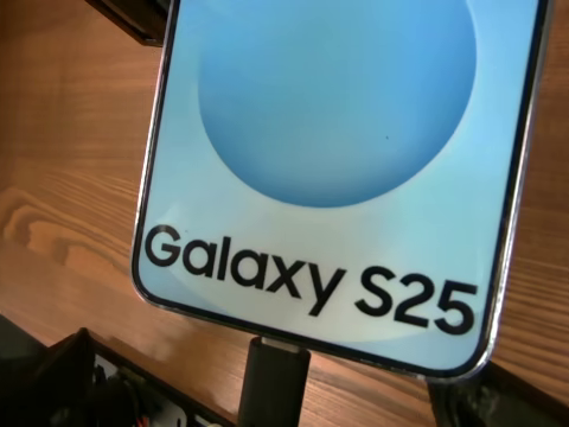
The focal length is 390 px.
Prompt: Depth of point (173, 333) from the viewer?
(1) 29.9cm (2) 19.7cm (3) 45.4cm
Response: 3

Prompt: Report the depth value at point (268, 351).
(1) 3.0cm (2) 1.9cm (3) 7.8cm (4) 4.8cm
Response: 3

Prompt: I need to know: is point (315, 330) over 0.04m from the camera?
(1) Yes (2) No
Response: 1

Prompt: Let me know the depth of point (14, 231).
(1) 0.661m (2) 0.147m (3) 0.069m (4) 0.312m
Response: 1

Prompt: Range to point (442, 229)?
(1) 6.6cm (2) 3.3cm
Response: 1

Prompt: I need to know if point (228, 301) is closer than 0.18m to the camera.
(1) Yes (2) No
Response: 1

